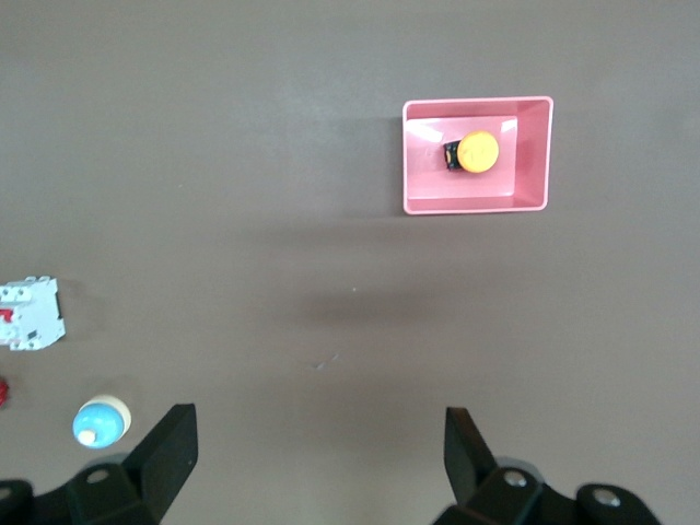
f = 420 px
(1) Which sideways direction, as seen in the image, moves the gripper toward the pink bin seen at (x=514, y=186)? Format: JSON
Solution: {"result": "right"}
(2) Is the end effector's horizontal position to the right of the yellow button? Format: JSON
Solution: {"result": false}
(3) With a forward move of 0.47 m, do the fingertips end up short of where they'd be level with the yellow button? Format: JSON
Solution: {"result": false}
